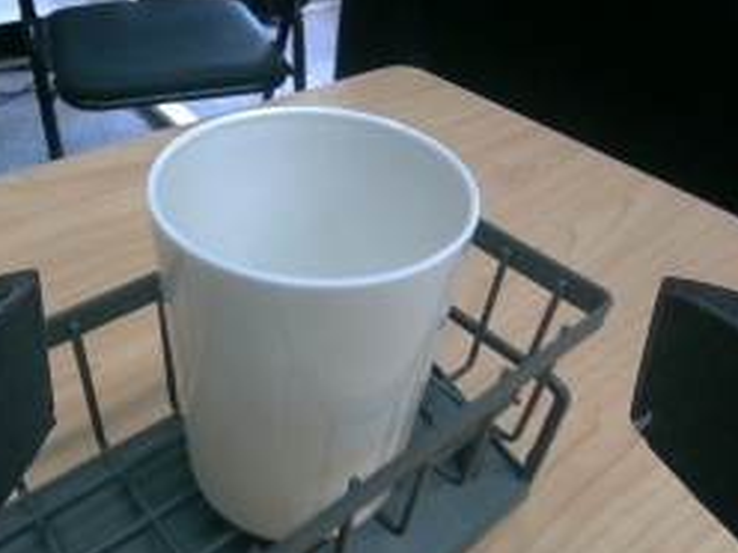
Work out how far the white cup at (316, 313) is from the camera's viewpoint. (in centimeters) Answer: 12.0 cm
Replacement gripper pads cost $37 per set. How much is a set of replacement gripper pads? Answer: $37 per set
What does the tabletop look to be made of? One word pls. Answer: Wood
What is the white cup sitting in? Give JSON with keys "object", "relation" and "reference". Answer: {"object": "white cup", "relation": "in", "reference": "gray basket"}
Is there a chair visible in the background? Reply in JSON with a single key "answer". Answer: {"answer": "yes"}
